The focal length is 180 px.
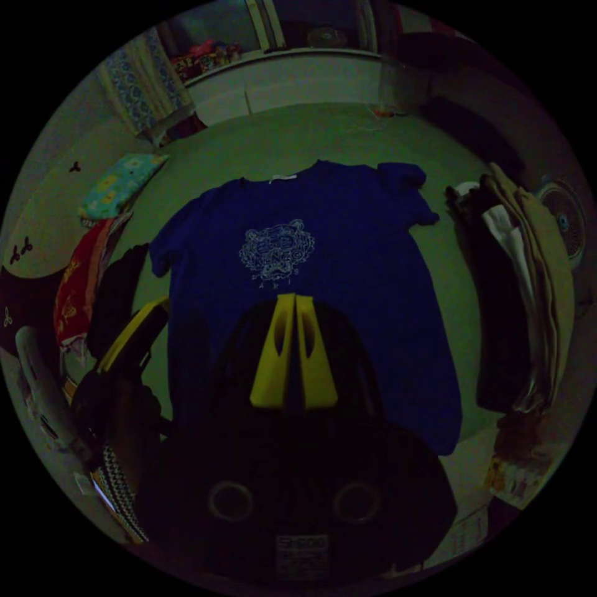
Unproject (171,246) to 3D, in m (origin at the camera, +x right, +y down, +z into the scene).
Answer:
(-0.282, -0.123, 0.314)

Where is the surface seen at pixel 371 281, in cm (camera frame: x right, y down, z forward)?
(10.5, -3.1, 24.5)

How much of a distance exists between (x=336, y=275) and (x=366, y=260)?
0.183 ft

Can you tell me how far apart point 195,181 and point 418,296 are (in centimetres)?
67.3

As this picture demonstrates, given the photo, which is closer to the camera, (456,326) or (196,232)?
(456,326)

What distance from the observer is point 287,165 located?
1.210 feet

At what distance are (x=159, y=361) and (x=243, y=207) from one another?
0.349 m

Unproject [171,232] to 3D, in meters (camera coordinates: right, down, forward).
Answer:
(-0.303, -0.165, 0.330)

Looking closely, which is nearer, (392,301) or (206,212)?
(392,301)

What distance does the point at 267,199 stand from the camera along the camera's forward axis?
0.325 metres

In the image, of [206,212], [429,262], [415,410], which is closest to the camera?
[415,410]

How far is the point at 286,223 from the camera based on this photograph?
296mm

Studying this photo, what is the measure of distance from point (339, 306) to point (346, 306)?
1.1cm

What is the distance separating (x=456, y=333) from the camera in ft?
0.672

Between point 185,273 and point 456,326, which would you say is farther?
point 185,273

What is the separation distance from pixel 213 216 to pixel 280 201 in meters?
0.151

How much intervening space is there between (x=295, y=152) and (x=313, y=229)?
0.321 m

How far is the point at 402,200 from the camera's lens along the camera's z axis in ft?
0.933

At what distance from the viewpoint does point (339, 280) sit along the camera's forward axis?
25.2 cm

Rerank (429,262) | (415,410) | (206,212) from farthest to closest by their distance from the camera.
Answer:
(206,212) > (429,262) > (415,410)

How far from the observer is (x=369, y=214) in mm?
279

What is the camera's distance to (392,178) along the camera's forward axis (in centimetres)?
29.4

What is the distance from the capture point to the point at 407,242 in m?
0.256
